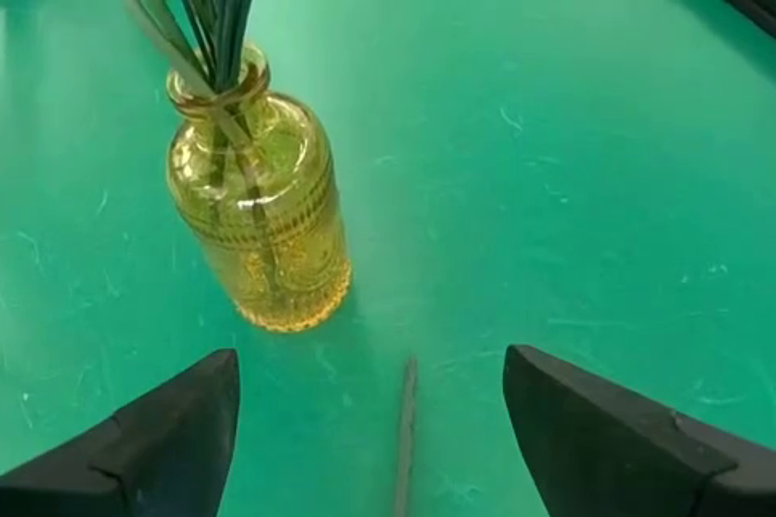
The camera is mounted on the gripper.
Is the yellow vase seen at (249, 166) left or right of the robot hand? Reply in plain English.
Relative to my fingers, the yellow vase seen at (249, 166) is on my left.
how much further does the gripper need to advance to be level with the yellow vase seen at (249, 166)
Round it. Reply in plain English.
Along the tool axis, the yellow vase seen at (249, 166) sits beyond the tool tip by 3 inches.
